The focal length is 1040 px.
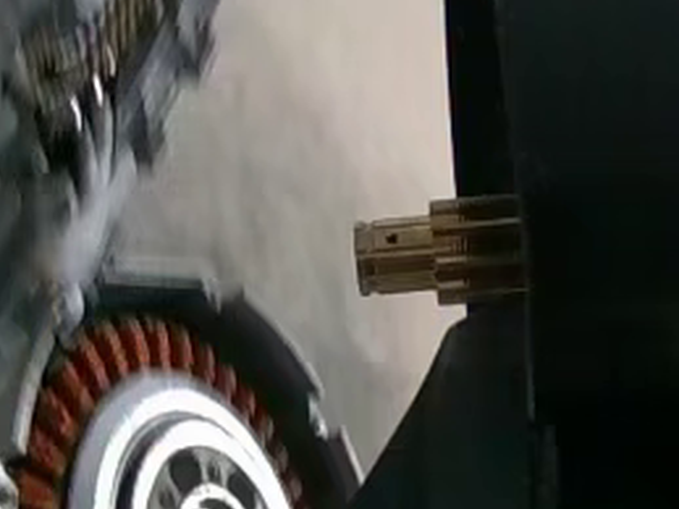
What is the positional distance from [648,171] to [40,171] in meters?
0.072

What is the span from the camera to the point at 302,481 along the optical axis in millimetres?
198

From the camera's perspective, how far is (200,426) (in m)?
0.171

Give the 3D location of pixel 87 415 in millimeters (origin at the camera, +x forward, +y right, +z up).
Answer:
(149, -34, -22)

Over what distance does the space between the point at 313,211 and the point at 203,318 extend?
128 millimetres

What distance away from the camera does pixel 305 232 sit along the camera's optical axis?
298 mm

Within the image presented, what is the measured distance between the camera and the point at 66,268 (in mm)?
124

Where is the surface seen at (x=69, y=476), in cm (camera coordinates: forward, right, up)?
(14.1, -3.4, -2.9)

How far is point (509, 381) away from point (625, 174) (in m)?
0.018

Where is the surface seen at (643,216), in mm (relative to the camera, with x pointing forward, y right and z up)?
(68, 21, 3)

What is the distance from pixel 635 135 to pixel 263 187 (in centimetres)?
21.8

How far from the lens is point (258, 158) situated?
0.937ft

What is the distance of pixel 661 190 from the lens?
0.223ft

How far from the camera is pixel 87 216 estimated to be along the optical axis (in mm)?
128

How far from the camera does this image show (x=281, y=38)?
1.081 ft

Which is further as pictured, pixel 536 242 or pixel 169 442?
pixel 169 442

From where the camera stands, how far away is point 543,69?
0.071m

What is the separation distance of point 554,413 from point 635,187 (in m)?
0.017
